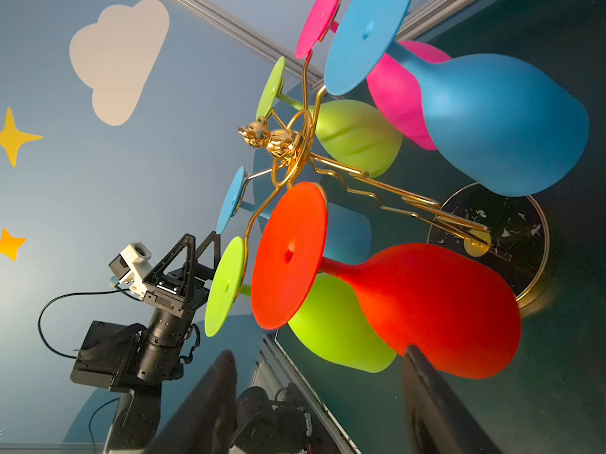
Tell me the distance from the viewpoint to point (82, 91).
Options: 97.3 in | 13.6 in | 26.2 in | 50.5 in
26.2 in

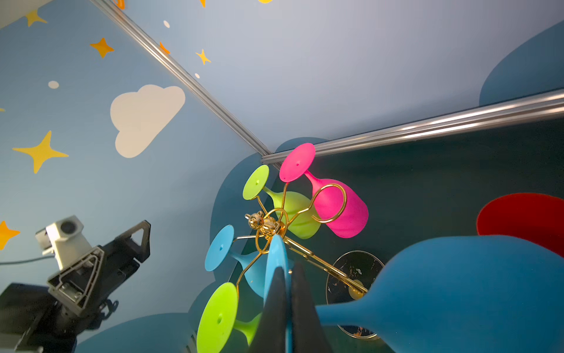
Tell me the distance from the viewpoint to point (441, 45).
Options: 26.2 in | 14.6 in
14.6 in

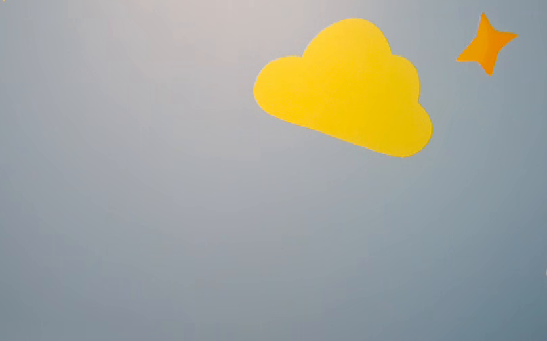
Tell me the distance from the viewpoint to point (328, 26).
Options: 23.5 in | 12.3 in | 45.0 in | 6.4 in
23.5 in

